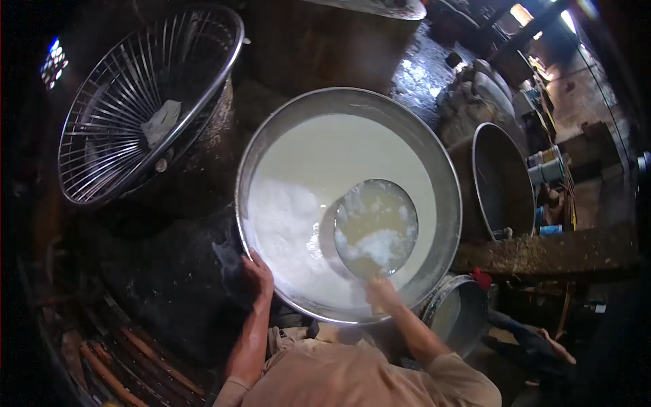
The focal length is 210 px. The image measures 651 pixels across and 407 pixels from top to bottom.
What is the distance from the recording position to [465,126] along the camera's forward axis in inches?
57.60

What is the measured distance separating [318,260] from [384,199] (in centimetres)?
29.2

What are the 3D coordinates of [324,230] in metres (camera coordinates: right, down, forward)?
(-0.029, 0.085, 0.712)

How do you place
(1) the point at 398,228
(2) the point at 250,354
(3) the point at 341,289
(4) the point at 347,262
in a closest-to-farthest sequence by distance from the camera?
(2) the point at 250,354 < (4) the point at 347,262 < (1) the point at 398,228 < (3) the point at 341,289

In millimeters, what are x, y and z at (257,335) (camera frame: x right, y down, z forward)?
(-161, 278, 364)

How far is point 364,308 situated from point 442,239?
1.326 feet

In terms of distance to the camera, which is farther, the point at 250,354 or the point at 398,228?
the point at 398,228

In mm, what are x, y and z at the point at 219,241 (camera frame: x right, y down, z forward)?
(-706, 224, 1154)

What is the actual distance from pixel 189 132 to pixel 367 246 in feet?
2.044

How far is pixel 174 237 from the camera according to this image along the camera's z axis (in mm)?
1045

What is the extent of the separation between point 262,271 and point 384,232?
1.161 feet

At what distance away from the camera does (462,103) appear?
4.954 feet

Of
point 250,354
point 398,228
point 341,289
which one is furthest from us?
point 341,289

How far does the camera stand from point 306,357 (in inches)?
12.34

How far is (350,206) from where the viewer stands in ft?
1.850

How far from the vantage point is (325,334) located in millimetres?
448

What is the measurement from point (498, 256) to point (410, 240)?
17.39 inches

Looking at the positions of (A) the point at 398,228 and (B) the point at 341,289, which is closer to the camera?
(A) the point at 398,228

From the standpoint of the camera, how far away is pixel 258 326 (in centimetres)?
37.9

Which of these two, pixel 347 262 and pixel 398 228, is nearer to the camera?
pixel 347 262

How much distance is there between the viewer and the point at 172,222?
1.038m

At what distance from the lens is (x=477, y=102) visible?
1343mm

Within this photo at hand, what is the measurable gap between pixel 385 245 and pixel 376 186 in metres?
0.174
